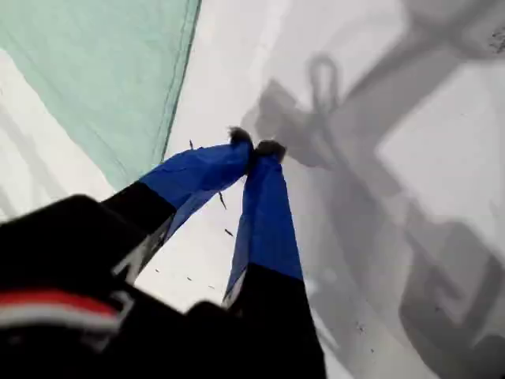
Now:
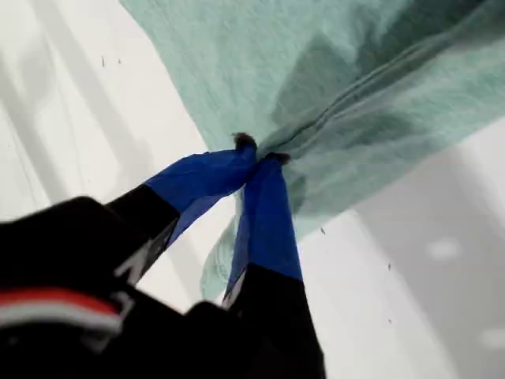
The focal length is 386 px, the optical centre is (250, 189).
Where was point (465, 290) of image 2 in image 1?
[145, 70]
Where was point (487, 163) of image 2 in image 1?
out of view
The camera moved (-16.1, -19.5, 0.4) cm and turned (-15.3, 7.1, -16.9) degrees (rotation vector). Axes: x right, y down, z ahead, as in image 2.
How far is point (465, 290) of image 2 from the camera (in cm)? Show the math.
Same point in image 1: (145, 70)
Lens distortion: small
Without the rotation = (145, 70) rotated by (15.3, -7.1, 16.9) degrees = (137, -103)
Shift in y = -103 - 290 = -393 px
Pixels from centre = -103 - 189 = -292 px
Depth = (focal length * move down - pixels from centre * move ahead) / shift = (386 * (-19.5) - (-292) * 0.4) / (-393) = (-7527 - (-116.8)) / (-393) = -7410.2 / (-393) = 18.9 cm
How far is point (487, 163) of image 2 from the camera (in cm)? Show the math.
Same point in image 1: out of view, so can't triangulate
Depth by eye ≈ 17.1 cm
